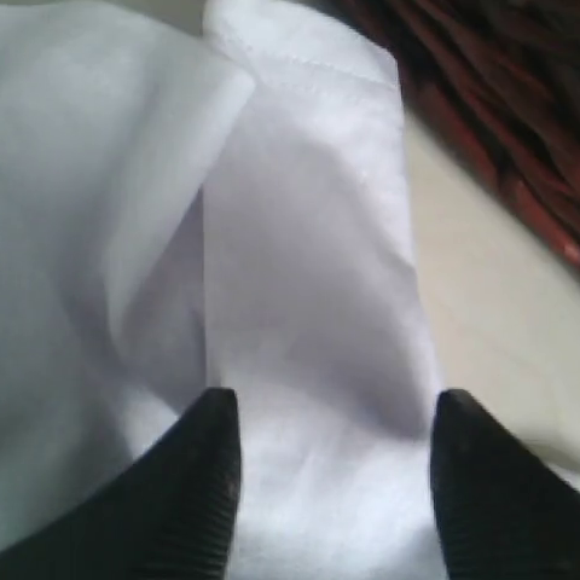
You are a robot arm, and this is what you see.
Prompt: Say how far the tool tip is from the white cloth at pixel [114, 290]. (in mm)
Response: 57 mm

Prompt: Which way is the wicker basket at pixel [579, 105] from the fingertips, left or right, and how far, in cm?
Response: right: 5.2 cm

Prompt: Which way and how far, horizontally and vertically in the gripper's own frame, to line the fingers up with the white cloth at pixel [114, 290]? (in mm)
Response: left: 49 mm, then up: 24 mm

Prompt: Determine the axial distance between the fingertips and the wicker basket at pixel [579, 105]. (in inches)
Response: 1.3 in

